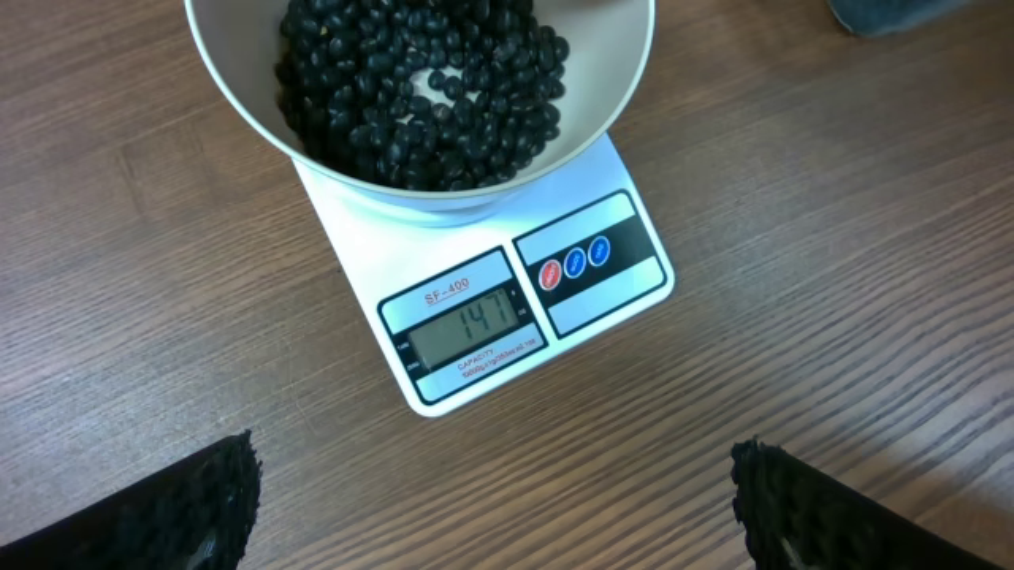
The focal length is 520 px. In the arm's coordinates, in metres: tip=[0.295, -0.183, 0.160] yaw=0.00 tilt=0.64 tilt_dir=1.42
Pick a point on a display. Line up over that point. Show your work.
Display: at (484, 317)
Spot straight below the gripper: (468, 409)
Offset right in the picture ≈ 0.006 m
Offset up in the picture ≈ 0.046 m
Picture right, in the arm's axes = (cos(yaw), sin(yaw)) = (cos(0.00), sin(0.00)) = (1.000, 0.000)
Picture up, in the arm's axes = (-sin(yaw), cos(yaw)) = (0.000, 1.000)
Move = offset right * picture right + offset up * picture up = 0.006 * (1.000, 0.000) + 0.046 * (0.000, 1.000) = (0.006, 0.046) m
New position = tip + move = (0.295, -0.183) + (0.006, 0.046) = (0.301, -0.137) m
Distance to move = sqrt(0.006^2 + 0.046^2) = 0.046 m
Lined up to begin with (within 0.02 m)? 0.046 >= 0.02, so no
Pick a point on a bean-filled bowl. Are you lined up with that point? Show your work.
Bean-filled bowl: at (434, 100)
Spot straight below the gripper: (468, 409)
Offset right in the picture ≈ -0.020 m
Offset up in the picture ≈ 0.145 m
Picture right, in the arm's axes = (cos(yaw), sin(yaw)) = (cos(0.00), sin(0.00)) = (1.000, 0.000)
Picture up, in the arm's axes = (-sin(yaw), cos(yaw)) = (0.000, 1.000)
Move = offset right * picture right + offset up * picture up = -0.020 * (1.000, 0.000) + 0.145 * (0.000, 1.000) = (-0.020, 0.145) m
New position = tip + move = (0.295, -0.183) + (-0.020, 0.145) = (0.275, -0.038) m
Distance to move = sqrt((-0.020)^2 + 0.145^2) = 0.146 m
Lined up (within 0.02 m)? 0.146 >= 0.02, so no
